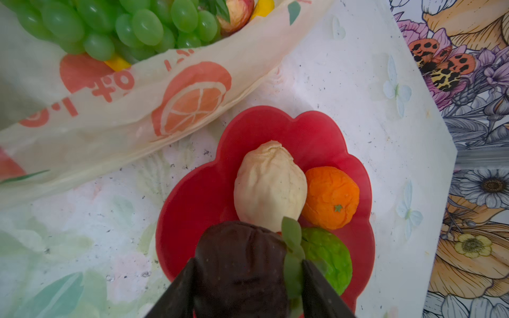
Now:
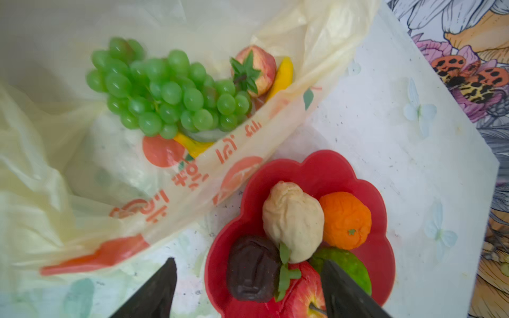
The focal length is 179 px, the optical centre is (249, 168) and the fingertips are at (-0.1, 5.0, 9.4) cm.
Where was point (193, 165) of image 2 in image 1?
[125, 73]
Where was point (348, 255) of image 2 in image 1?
[331, 235]
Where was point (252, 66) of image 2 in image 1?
out of view
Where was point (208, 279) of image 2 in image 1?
[159, 253]
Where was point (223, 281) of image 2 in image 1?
[185, 253]
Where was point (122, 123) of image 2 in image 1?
[25, 29]
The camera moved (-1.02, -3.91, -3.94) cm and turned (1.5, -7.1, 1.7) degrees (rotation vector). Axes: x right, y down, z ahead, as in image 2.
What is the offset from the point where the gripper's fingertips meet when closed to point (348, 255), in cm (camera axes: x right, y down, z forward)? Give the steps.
Same point in image 1: (331, 235)
Lens distortion: small, but non-square pixels can throw off triangulation
Estimated depth ~ 22.3 cm
Right of the camera ~ 12.4 cm
Down from the camera ~ 10.1 cm
From the fingertips = (right, down, depth) - fingertips = (12.4, 10.1, 22.3) - (-0.1, 5.0, 9.4) = (12.5, 5.1, 12.9) cm
Would closing now pinch that exact spot? no
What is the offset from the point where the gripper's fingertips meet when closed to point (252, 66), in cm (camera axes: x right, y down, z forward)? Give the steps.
Same point in image 1: out of view, so can't triangulate
Estimated depth ~ 19.2 cm
Right of the camera ~ 0.4 cm
Down from the camera ~ -10.2 cm
From the fingertips = (right, down, depth) - fingertips = (0.4, -10.2, 19.2) - (-0.1, 5.0, 9.4) = (0.5, -15.2, 9.8) cm
Would closing now pinch that exact spot? no
